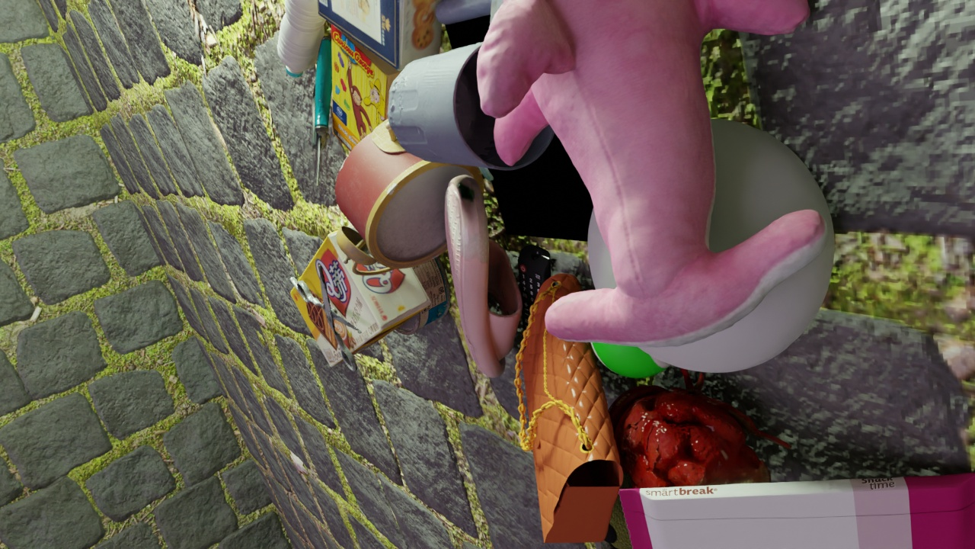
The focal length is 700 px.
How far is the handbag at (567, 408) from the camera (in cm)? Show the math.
Endpoints: (540, 287), (598, 542)
Physical size ≈ 19.7 cm
Size in pixels = √((598 - 540)² + (542 - 287)²) = 262 px
Distance = focal length × physical size / size in pixels = 700 × 19.7 / 262 = 52.6 cm
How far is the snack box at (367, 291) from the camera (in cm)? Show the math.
Endpoints: (318, 345), (411, 267)
Physical size ≈ 13.5 cm
Size in pixels = √((411 - 318)² + (345 - 267)²) = 121 px
Distance = focal length × physical size / size in pixels = 700 × 13.5 / 121 = 78.1 cm
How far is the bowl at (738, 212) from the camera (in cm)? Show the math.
Endpoints: (641, 347), (826, 202)
Physical size ≈ 13.5 cm
Size in pixels = √((826 - 641)² + (347 - 202)²) = 235 px
Distance = focal length × physical size / size in pixels = 700 × 13.5 / 235 = 40.2 cm
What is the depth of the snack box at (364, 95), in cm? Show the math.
Endpoints: (345, 33), (345, 148)
Physical size ≈ 10.9 cm
Size in pixels = 148 - 33 = 115 px
Distance = focal length × physical size / size in pixels = 700 × 10.9 / 115 = 66.3 cm
